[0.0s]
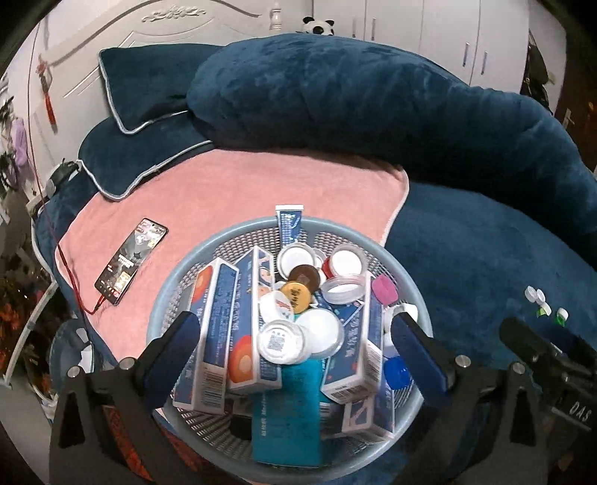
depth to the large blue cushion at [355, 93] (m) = 0.37
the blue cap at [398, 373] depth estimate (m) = 0.15
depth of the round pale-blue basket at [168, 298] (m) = 0.19
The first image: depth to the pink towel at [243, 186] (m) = 0.42
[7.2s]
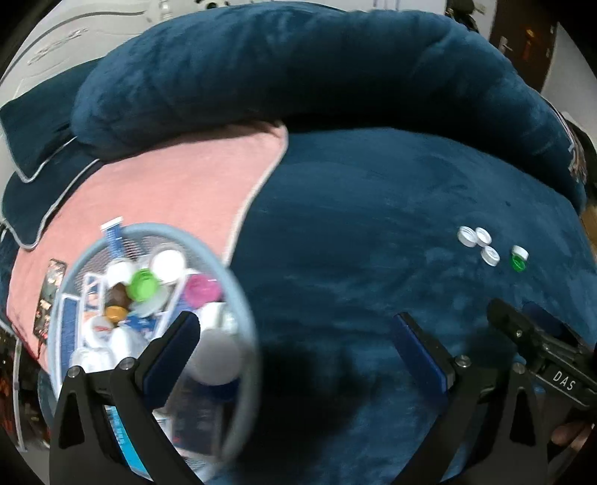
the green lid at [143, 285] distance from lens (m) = 0.16
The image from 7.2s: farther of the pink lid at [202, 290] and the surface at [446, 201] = surface at [446, 201]
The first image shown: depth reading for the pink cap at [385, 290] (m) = 0.21
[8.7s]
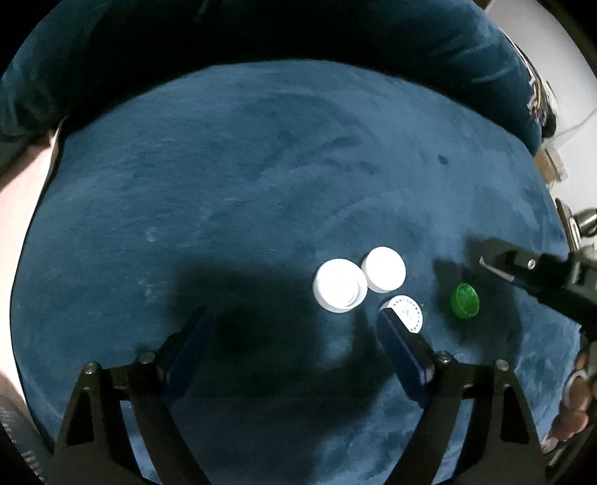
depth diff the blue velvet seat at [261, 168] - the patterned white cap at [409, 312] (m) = 0.04
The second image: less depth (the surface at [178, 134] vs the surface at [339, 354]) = surface at [339, 354]
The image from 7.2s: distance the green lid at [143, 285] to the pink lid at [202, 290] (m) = 0.06
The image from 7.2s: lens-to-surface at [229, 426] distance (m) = 0.12
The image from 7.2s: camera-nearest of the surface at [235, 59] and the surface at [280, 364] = surface at [280, 364]
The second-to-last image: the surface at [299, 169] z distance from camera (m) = 0.36
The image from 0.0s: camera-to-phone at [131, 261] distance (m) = 0.29
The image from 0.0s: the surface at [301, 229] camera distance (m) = 0.25
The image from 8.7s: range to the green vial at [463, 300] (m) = 0.15
